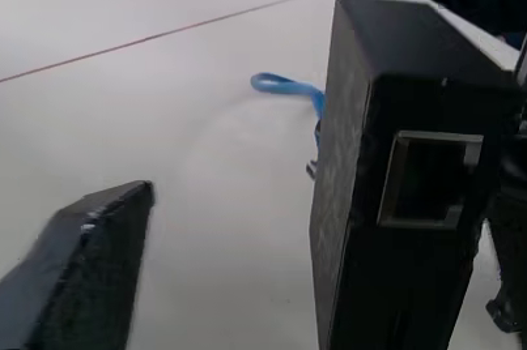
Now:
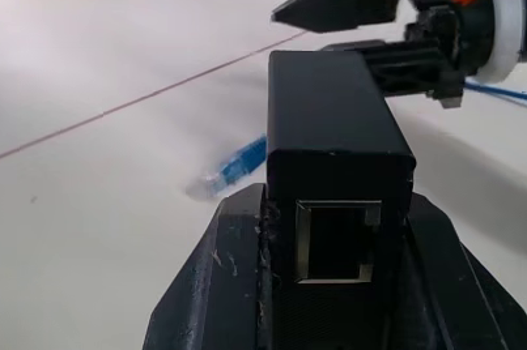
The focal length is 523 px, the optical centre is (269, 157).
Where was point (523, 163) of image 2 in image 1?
hidden
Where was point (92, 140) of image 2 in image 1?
[17, 95]
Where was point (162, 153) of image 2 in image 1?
[88, 114]
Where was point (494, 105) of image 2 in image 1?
hidden
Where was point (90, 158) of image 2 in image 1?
[14, 113]
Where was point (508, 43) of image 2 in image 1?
moved
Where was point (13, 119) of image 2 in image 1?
out of view
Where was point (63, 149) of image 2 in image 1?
out of view
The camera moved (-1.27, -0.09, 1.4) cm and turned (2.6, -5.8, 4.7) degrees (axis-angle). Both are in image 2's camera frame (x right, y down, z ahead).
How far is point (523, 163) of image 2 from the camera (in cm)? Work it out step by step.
Match in image 1: hidden, so can't triangulate
Depth by eye ≈ 33.0 cm
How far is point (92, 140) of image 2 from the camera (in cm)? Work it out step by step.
Match in image 1: (17, 95)
Lens distortion: small
Corrected for the turn = (17, 95) rotated by (-2.6, 5.8, -4.7) degrees = (77, 139)
Disparity in x = 77 - 92 = -15 px
Pixels from centre = 77 - 269 = -192 px
Depth = (focal length * move right - pixels from centre * move ahead) / disparity = (523 * (-1.27) - (-192) * 1.4) / (-15) = (-664.21 - (-268.8)) / (-15) = -395.41 / (-15) = 26.4 cm
